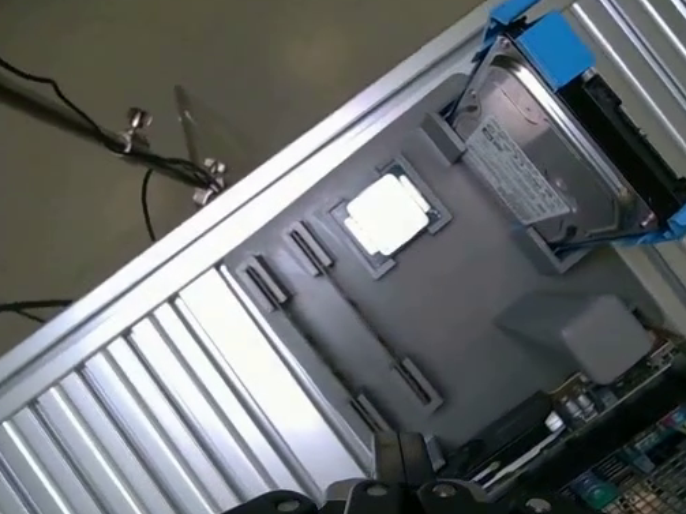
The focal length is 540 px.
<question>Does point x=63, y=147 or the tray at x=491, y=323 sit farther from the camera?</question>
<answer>Probably point x=63, y=147.</answer>
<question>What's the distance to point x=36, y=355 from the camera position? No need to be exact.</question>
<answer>37 cm, roughly.</answer>
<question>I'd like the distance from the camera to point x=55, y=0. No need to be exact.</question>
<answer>129 cm from the camera.</answer>
